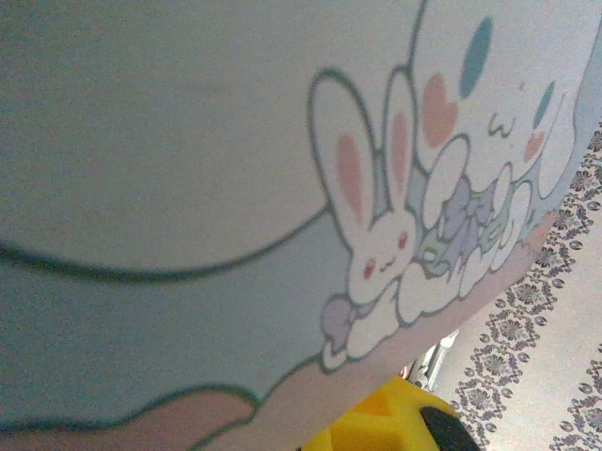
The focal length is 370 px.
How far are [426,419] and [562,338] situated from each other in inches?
23.43

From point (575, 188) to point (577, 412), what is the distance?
31.2cm

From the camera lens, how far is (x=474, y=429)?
566 mm

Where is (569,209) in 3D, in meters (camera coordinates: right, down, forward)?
(0.398, -0.028, 0.530)

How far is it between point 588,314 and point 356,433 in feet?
1.975

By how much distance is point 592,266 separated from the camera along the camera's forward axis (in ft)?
1.667

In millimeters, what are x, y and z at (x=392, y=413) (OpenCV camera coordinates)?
(16, 31, 61)

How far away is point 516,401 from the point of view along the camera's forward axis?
54.0 cm

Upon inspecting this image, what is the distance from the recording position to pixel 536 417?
0.524m

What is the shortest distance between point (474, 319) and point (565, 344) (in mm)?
119

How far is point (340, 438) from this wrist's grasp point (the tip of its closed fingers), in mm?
37

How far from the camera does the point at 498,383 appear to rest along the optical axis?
1.822 ft

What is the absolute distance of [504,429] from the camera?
1.786 feet

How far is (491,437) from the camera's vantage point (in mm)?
552

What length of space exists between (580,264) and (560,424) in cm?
22.4

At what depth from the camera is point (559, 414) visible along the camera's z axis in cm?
51.0

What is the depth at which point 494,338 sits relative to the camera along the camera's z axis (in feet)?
1.854

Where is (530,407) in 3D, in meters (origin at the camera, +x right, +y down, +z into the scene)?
(0.341, 0.259, 0.530)

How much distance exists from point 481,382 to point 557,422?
0.101m
